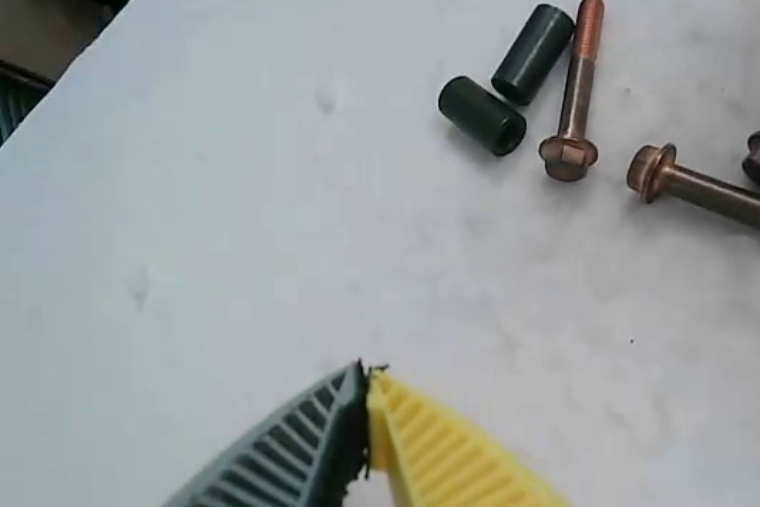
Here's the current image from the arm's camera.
teleop here, will the sleeves @ x=510, y=77 fit between the pads at 4cm open?
[A] No
[B] Yes
Answer: B
